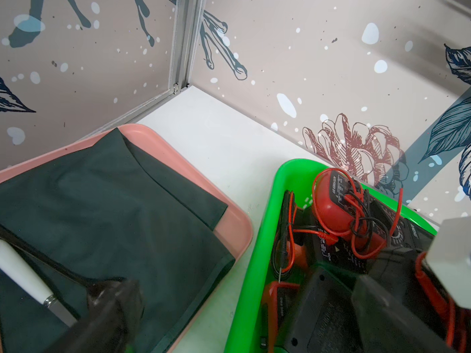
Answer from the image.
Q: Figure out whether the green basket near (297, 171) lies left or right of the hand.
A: right
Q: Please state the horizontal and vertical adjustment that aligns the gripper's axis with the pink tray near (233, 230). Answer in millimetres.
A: 21 mm left, then 141 mm down
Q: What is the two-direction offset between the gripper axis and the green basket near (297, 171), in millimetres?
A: 70 mm right, then 68 mm down
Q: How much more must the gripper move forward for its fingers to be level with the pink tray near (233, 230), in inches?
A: about 7.2 in
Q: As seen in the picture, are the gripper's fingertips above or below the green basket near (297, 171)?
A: below
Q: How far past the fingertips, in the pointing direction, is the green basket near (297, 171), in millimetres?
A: about 212 mm
